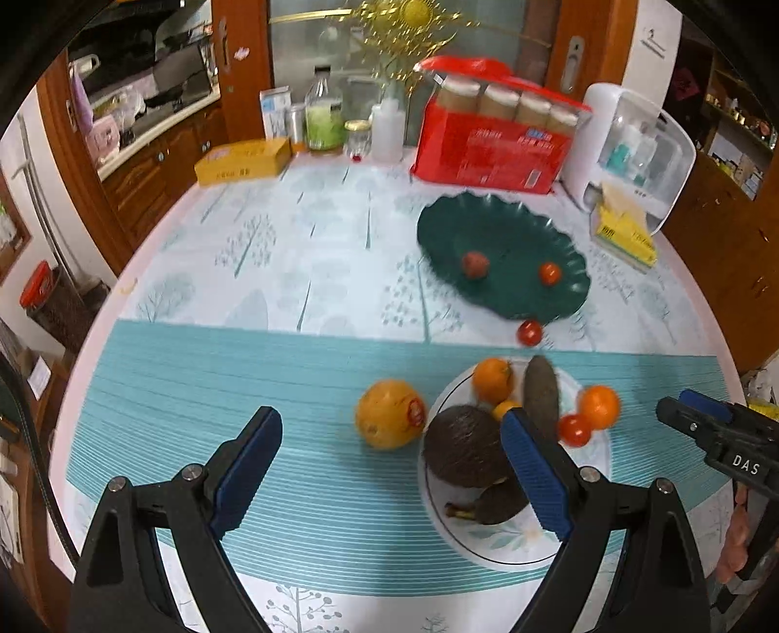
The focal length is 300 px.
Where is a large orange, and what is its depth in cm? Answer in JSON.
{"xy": [389, 413], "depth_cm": 19.6}
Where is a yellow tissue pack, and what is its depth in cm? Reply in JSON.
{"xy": [624, 233], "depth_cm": 37.5}
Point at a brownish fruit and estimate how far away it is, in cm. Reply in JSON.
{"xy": [474, 265], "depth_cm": 31.9}
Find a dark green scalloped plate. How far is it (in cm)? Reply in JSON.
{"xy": [515, 233], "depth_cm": 39.5}
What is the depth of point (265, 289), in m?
0.317
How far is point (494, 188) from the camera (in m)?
0.482
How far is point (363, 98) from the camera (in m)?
0.444
